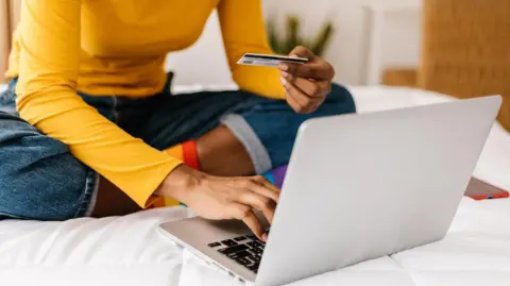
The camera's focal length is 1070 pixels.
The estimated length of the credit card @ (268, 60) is eight centimetres.
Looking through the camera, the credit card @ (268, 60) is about one hundred thirty-one centimetres away.
